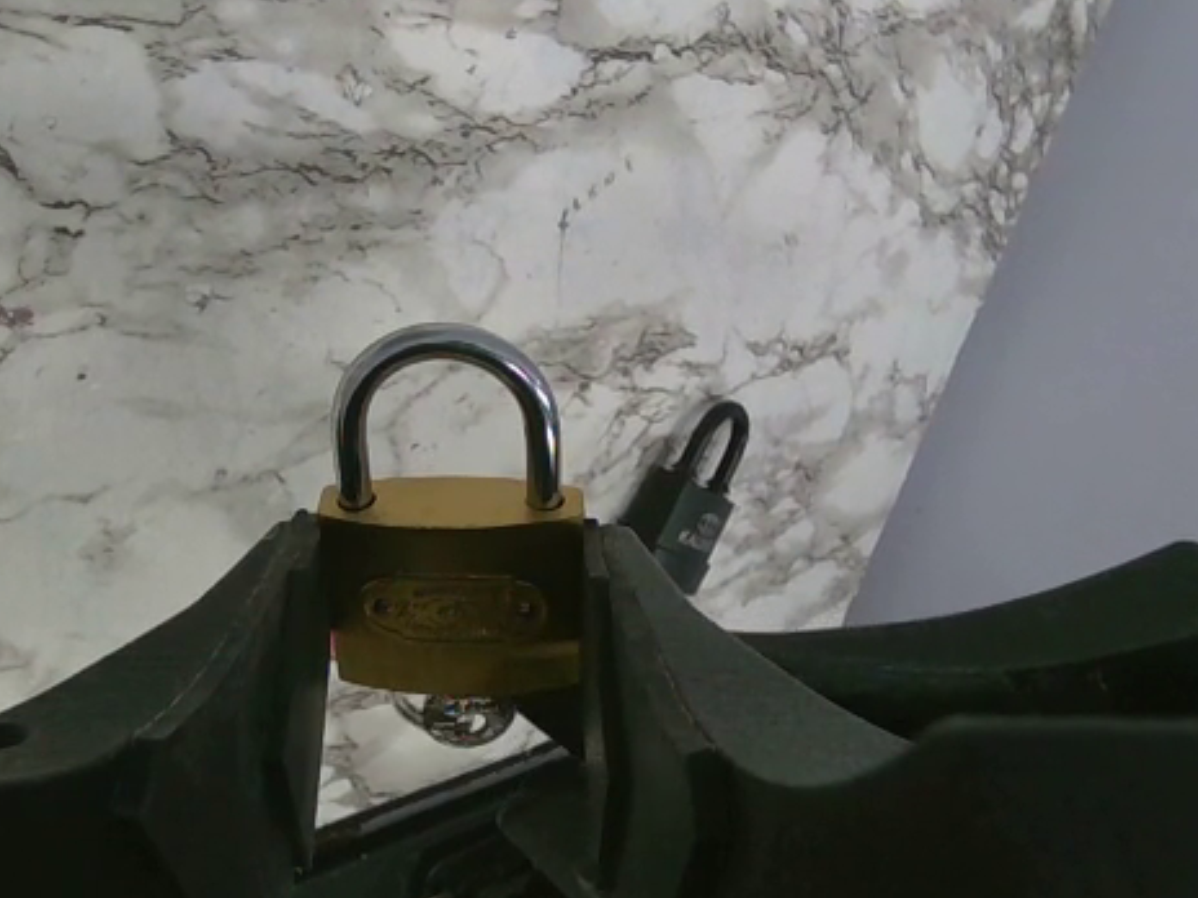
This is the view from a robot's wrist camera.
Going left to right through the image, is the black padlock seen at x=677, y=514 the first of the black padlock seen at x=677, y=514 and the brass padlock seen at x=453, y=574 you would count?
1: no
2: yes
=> 1: no
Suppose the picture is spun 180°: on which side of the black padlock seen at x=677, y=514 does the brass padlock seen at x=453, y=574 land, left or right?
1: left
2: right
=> 2: right
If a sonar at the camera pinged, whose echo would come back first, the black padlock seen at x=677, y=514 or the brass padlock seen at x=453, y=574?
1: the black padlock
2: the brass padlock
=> 2: the brass padlock
